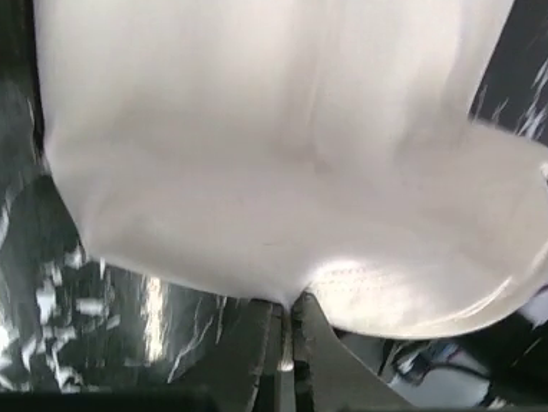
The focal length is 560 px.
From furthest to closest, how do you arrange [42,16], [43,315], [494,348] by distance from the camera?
1. [494,348]
2. [43,315]
3. [42,16]

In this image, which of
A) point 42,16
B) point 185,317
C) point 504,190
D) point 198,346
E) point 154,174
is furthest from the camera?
point 198,346

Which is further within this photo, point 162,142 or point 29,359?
point 29,359

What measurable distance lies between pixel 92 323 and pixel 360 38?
163mm

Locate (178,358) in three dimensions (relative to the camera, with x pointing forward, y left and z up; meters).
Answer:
(0.287, 0.049, -0.078)

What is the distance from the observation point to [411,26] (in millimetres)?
251

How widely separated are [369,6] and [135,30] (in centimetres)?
10.3

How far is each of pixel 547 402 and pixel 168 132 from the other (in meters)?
0.369

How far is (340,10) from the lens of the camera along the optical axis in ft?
0.724

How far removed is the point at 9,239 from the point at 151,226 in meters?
0.047

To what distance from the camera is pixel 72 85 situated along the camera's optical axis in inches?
6.65

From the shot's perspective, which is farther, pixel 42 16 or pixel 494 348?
pixel 494 348

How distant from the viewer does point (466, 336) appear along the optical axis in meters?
0.481

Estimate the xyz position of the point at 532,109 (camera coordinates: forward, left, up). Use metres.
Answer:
(0.398, -0.187, 0.069)

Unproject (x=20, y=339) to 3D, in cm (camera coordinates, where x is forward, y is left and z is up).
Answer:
(21.4, 9.6, -5.1)

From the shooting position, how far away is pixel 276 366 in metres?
0.094

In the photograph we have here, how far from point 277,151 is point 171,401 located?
0.194m

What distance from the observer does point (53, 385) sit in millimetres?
239

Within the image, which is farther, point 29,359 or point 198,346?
point 198,346

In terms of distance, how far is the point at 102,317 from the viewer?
0.773ft

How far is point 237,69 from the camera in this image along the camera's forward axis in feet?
0.660

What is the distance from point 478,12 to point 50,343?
0.249 meters

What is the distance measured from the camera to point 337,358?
93mm
